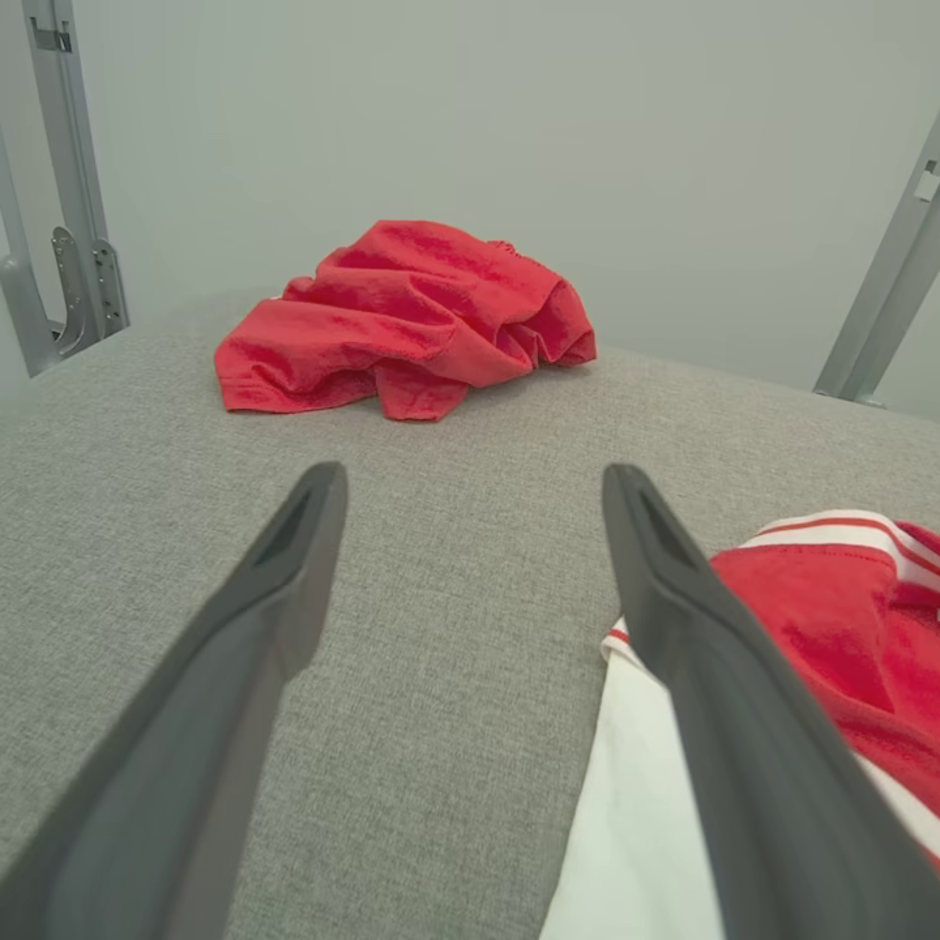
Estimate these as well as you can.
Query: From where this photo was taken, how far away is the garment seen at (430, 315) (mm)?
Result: The picture puts the garment seen at (430, 315) at a depth of 326 millimeters.
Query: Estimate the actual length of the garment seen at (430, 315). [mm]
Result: Lengthwise, the garment seen at (430, 315) comes in at around 204 millimeters.
